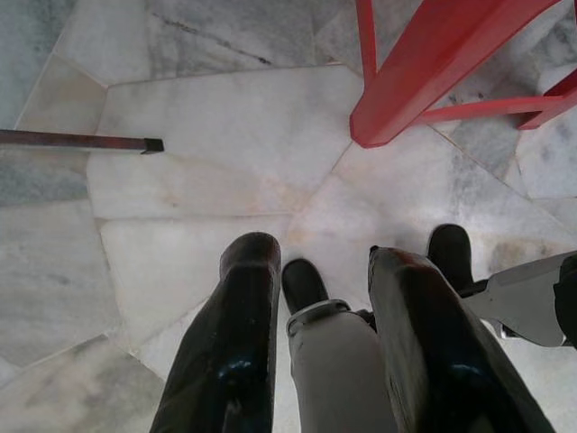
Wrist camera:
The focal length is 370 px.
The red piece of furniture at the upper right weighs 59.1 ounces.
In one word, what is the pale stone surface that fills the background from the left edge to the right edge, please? Floor
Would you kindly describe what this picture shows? A downward view shows two black gripper jaws above a pale marble floor, with red furniture legs at the upper right, a thin dark rod at the left and two dark-tipped, grey-white legs below.
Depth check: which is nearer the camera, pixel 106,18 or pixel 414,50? Pixel 414,50
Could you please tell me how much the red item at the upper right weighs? 59.1 ounces
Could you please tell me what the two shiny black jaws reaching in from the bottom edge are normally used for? Gripping and holding objects
